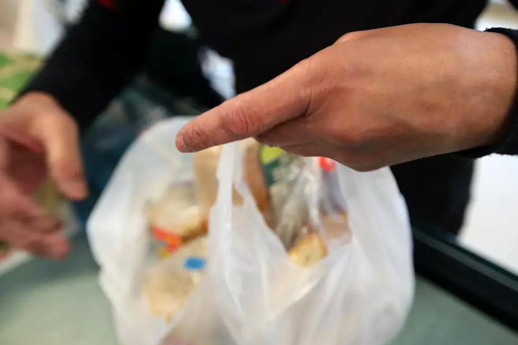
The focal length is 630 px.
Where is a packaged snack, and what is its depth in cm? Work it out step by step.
Position in the image: (175, 278)
Edge pixels: (152, 313), (205, 236)
Apparent size = sqrt((205 - 152)^2 + (313 - 236)^2) = 93 px
True size: about 9.5 cm
Depth = focal length * true size / apparent size = 630 * 9.5 / 93 = 64.4 cm
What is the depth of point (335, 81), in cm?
44.9
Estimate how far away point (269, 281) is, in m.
0.59
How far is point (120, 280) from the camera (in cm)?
63.9
